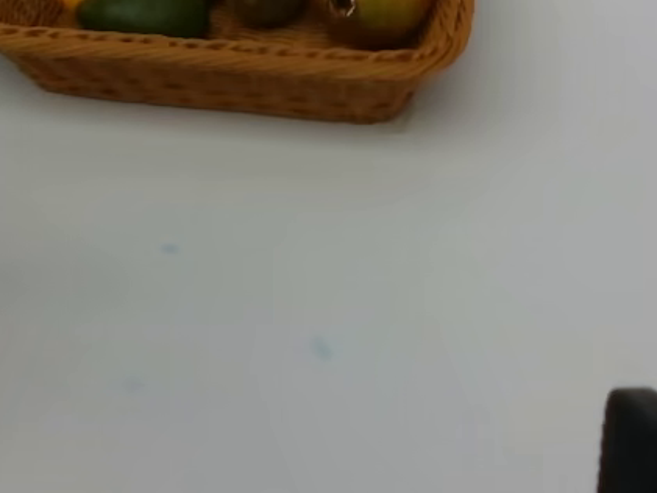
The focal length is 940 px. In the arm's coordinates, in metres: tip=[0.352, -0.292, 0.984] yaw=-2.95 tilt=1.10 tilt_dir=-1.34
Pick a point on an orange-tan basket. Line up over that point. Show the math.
Orange-tan basket: pixel (213, 83)
Going straight down, the gripper lands: below the image
Error right in the image ≈ -0.037 m
Error up in the image ≈ 0.355 m
Image right, in the arm's axes = (cos(yaw), sin(yaw)) = (cos(-2.95), sin(-2.95)) = (-0.982, -0.190)
Image up, in the arm's axes = (-sin(yaw), cos(yaw)) = (0.190, -0.982)
Move = error right × image right + error up × image up = -0.037 × (-0.982, -0.190) + 0.355 × (0.190, -0.982) = (0.104, -0.342) m
New position = tip + move = (0.352, -0.292) + (0.104, -0.342) = (0.456, -0.634) m
Length of the move = √(0.104² + (-0.342)²) = 0.357 m
Lined up already (within 0.02 m)? 0.357 ≥ 0.02, so no
